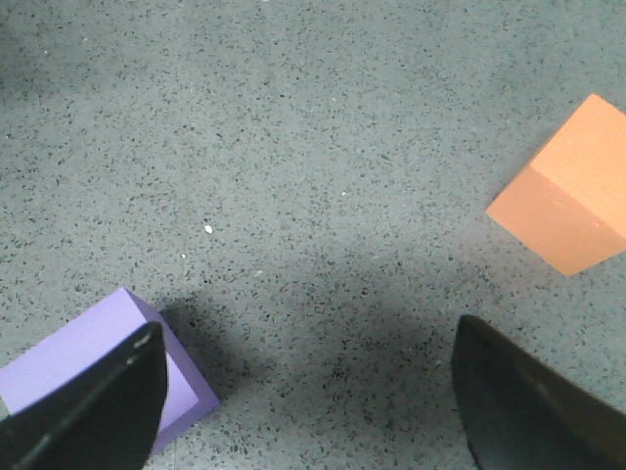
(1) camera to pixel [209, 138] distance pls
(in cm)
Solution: Estimated at 30.3 centimeters.
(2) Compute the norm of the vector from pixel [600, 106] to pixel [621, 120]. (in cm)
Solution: About 1.3 centimeters.
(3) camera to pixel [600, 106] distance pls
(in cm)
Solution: It's 24.9 centimeters away.
